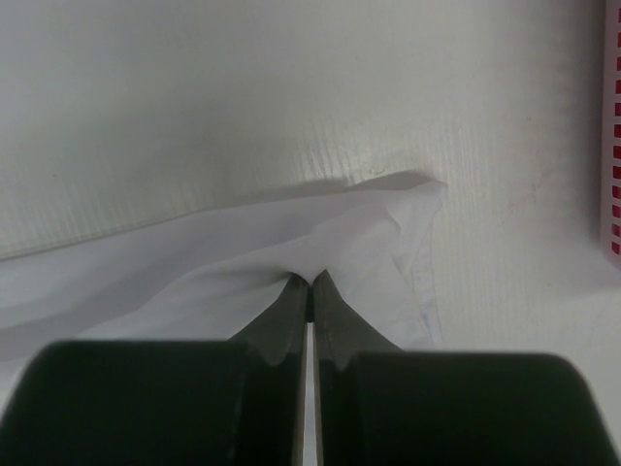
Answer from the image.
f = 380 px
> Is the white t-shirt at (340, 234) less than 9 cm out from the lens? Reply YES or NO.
NO
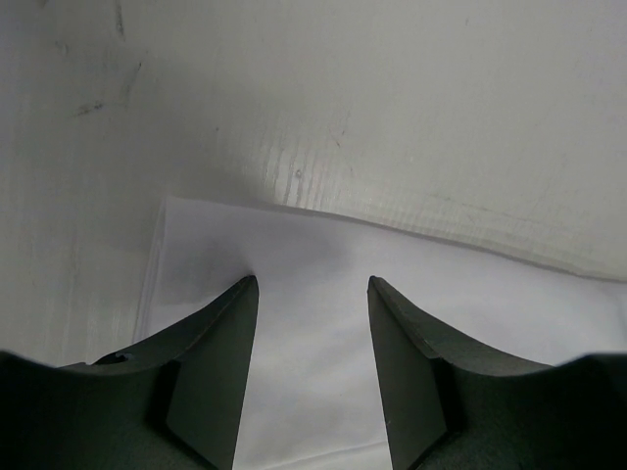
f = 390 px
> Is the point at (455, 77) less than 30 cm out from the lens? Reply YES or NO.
YES
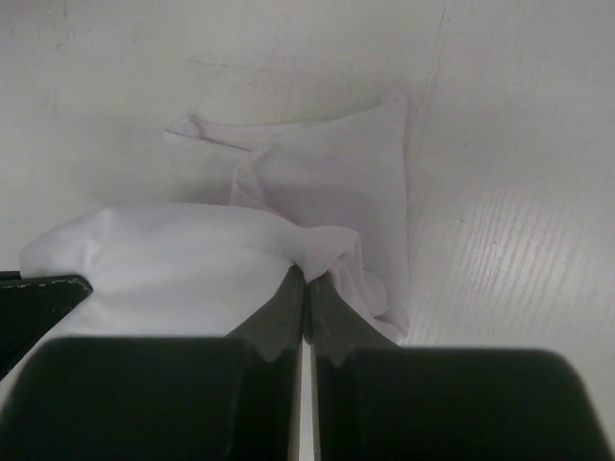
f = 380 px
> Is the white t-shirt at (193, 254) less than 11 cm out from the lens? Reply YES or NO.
NO
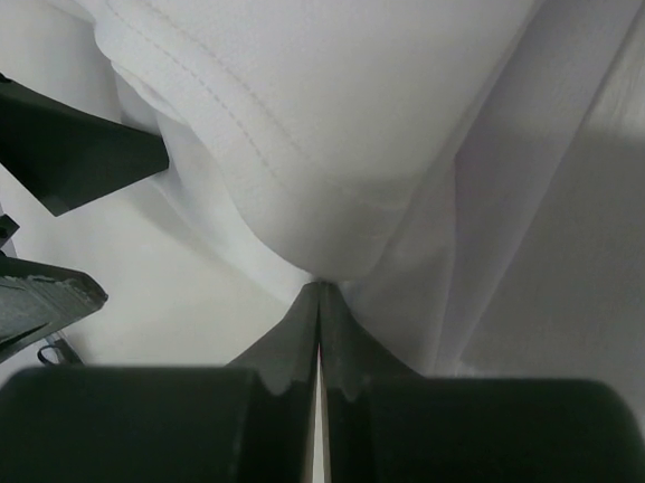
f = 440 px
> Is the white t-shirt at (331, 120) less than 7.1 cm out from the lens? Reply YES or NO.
NO
